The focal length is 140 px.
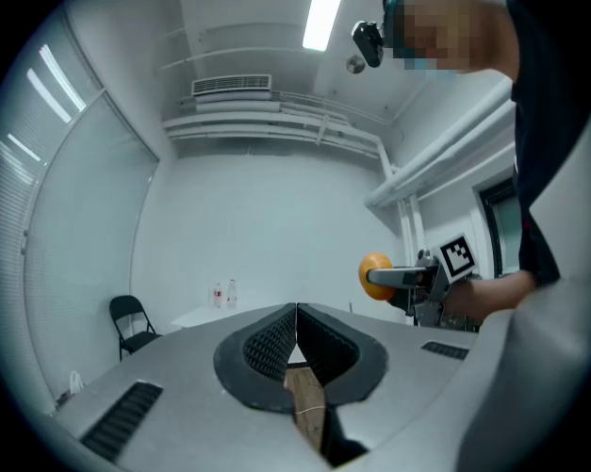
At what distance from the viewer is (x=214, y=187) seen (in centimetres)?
162.4

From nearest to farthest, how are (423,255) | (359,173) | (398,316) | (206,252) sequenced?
(423,255), (206,252), (398,316), (359,173)

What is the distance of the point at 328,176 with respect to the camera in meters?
1.91

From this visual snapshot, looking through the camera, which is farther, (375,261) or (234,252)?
(234,252)

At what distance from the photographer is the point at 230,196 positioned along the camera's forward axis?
1629mm

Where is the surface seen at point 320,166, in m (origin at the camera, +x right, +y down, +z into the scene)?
(0.359, -1.023, 1.939)

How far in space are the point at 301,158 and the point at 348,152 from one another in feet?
2.90

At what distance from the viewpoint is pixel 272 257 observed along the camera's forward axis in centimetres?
154.4

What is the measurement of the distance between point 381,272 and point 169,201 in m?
2.27

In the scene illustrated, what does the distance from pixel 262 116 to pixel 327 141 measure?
902 millimetres

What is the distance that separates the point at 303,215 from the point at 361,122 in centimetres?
187.4

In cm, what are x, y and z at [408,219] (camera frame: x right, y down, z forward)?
(143.1, -21.2, 151.8)

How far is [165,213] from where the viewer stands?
1.44 meters

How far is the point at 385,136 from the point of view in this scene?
1855 mm

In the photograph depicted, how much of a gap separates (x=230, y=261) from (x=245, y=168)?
4.044ft

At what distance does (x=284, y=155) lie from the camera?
188.9 cm

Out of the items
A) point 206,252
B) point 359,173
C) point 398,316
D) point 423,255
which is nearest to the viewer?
point 423,255

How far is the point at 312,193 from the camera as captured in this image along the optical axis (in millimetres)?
1808

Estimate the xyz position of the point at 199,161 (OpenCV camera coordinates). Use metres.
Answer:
(-1.383, -1.071, 1.675)

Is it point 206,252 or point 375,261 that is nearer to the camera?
point 375,261

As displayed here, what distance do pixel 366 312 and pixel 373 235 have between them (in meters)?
1.02

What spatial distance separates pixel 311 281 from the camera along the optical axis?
1548 millimetres

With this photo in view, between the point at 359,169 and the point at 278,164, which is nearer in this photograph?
the point at 278,164
